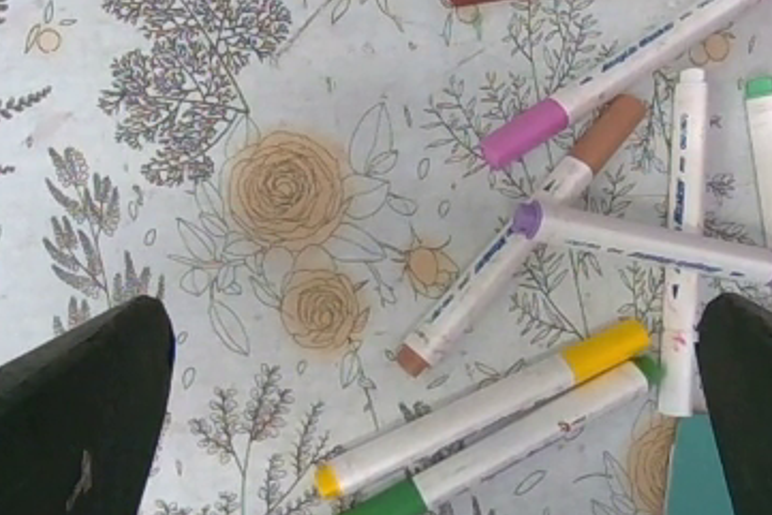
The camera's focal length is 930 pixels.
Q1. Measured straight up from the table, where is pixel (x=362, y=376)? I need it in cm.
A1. Its height is 0 centimeters.

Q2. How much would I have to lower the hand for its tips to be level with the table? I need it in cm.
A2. I'd estimate 17 centimeters.

